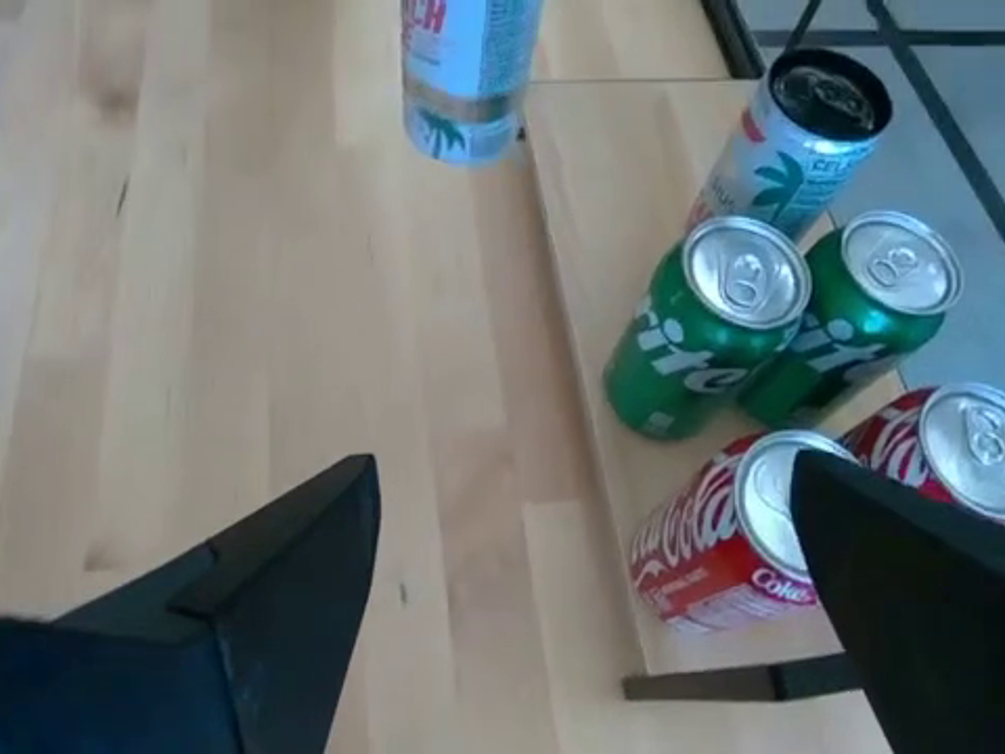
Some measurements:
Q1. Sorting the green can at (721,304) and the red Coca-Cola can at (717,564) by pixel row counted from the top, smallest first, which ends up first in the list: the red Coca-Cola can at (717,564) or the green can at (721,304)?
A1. the green can

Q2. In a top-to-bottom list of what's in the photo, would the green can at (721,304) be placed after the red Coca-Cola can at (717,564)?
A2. no

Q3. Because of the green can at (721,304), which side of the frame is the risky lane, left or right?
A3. right

